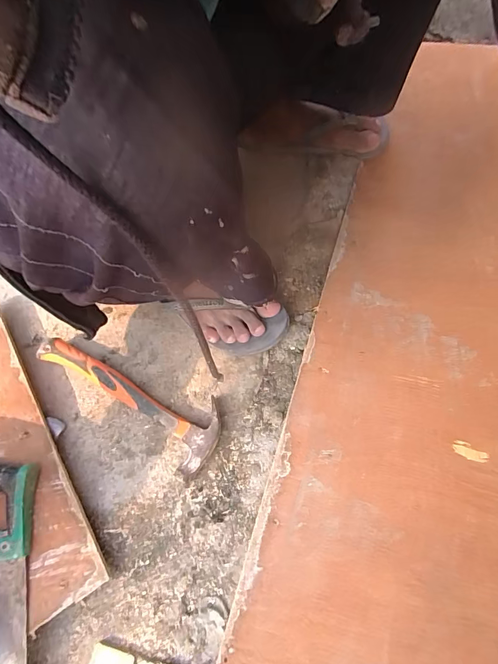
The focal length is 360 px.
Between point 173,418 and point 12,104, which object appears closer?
point 12,104

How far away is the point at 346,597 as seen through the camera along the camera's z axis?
0.346m

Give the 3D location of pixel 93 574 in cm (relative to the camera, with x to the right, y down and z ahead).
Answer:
(-16.5, 26.9, 39.8)

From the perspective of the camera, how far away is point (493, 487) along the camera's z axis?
0.356 metres

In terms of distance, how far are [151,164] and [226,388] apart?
358 millimetres

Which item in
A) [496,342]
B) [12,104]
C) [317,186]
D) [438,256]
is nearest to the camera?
[12,104]

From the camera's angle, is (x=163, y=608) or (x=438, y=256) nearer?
(x=163, y=608)

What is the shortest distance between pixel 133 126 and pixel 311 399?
36.1 centimetres

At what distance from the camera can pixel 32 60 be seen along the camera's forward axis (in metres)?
0.111

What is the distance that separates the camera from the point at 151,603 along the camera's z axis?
395 mm

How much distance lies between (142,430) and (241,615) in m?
0.243

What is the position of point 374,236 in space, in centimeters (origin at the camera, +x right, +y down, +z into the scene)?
(19.2, -13.7, 52.9)

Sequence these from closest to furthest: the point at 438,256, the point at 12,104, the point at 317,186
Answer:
the point at 12,104, the point at 438,256, the point at 317,186

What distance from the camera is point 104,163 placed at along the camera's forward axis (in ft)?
0.495

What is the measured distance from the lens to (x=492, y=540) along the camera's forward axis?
0.335 meters

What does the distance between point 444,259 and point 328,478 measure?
345mm

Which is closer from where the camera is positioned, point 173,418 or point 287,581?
point 287,581

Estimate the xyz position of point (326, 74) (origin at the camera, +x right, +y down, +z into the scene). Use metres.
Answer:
(0.125, -0.376, 0.574)

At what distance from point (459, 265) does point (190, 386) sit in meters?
0.408

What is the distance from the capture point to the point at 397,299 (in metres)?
0.475

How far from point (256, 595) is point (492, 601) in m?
0.251

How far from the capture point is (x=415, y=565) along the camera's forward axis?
1.116 ft

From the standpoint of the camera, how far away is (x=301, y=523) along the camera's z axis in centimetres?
38.8
